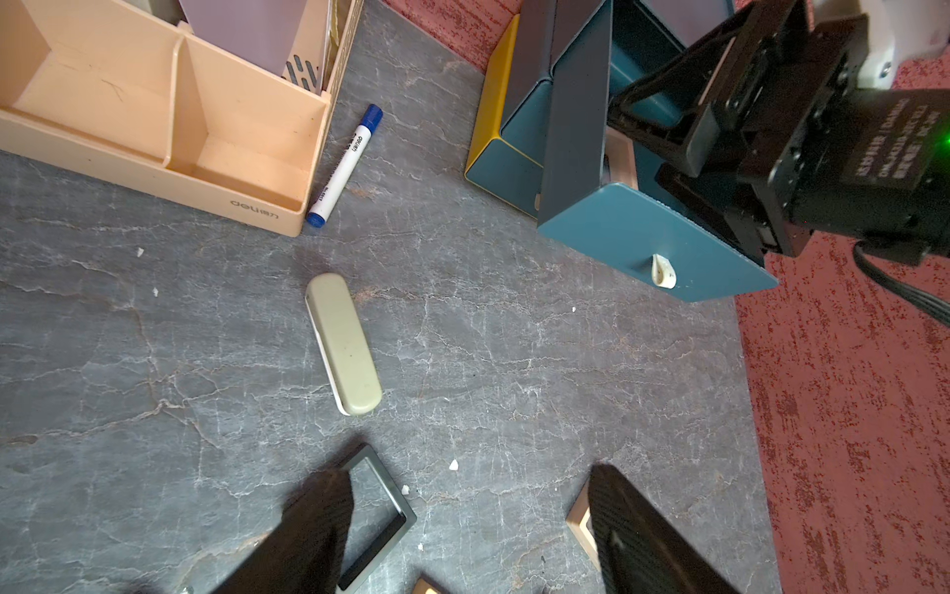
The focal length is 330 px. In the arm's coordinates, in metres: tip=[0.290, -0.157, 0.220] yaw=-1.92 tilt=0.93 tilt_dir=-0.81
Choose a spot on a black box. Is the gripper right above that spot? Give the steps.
Black box: pixel (397, 498)
Going straight down, the gripper lands at: (336, 442)
Gap right in the image ≈ 0.047 m
Gap up in the image ≈ -0.038 m
Image right, in the arm's axes = (cos(yaw), sin(yaw)) = (cos(-1.92), sin(-1.92)) = (-0.342, -0.940)
Image up, in the arm's axes = (-sin(yaw), cos(yaw)) = (0.940, -0.342)
Move = gap right × image right + gap up × image up = 0.047 × (-0.342, -0.940) + (-0.038) × (0.940, -0.342) = (-0.052, -0.031) m
Goal = tip + move = (0.290, -0.157) + (-0.052, -0.031) = (0.238, -0.188) m
Distance to move = √((-0.052)² + (-0.031)²) = 0.061 m
Lined up (within 0.02 m)? 0.061 ≥ 0.02, so no
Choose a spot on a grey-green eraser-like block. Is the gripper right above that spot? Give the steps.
Grey-green eraser-like block: pixel (342, 342)
Going straight down, the gripper lands at: (336, 442)
Gap right in the image ≈ -0.011 m
Gap up in the image ≈ 0.067 m
Image right, in the arm's axes = (cos(yaw), sin(yaw)) = (cos(-1.92), sin(-1.92)) = (-0.342, -0.940)
Image up, in the arm's axes = (-sin(yaw), cos(yaw)) = (0.940, -0.342)
Move = gap right × image right + gap up × image up = -0.011 × (-0.342, -0.940) + 0.067 × (0.940, -0.342) = (0.067, -0.013) m
Goal = tip + move = (0.290, -0.157) + (0.067, -0.013) = (0.357, -0.170) m
Distance to move = √(0.067² + (-0.013)²) = 0.068 m
Lined up (within 0.02 m)? 0.068 ≥ 0.02, so no
